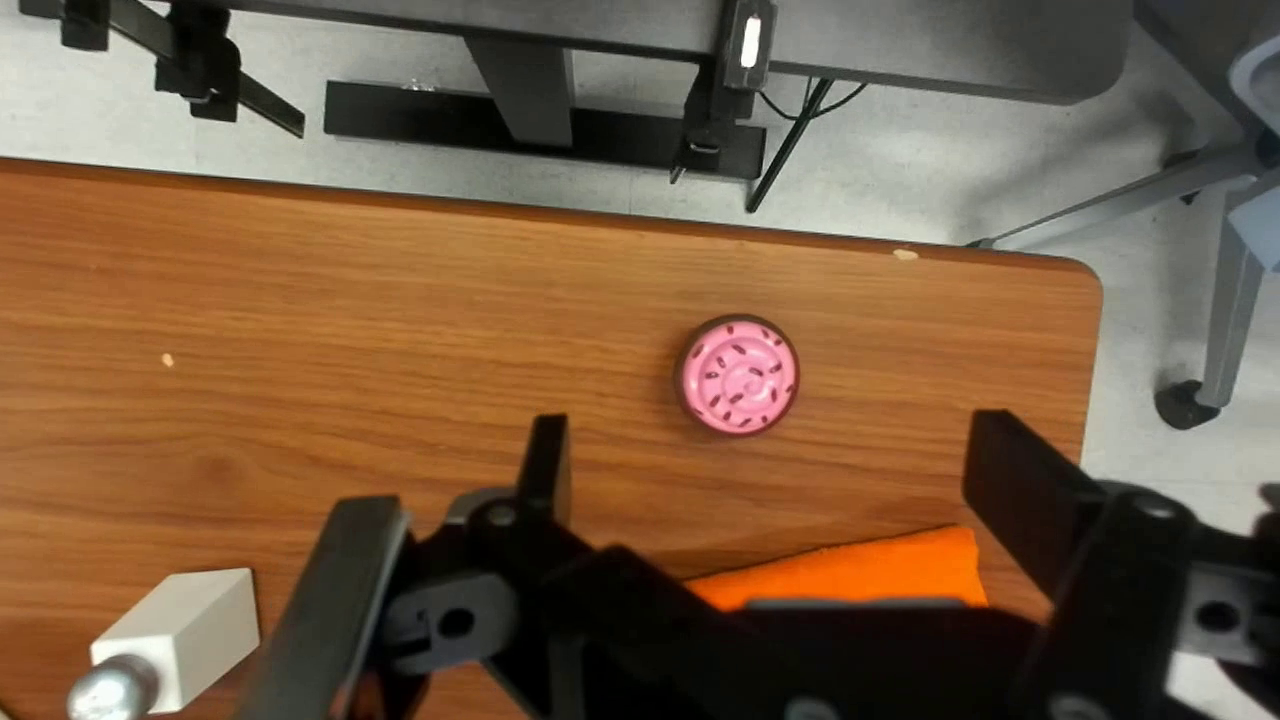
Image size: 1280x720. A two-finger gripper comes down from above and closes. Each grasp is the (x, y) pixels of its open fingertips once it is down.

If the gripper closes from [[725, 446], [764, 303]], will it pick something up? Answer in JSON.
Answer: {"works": true}

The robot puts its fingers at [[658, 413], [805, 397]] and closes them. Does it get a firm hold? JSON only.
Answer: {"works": true}

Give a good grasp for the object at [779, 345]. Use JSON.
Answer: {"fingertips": [[695, 445], [764, 295]]}

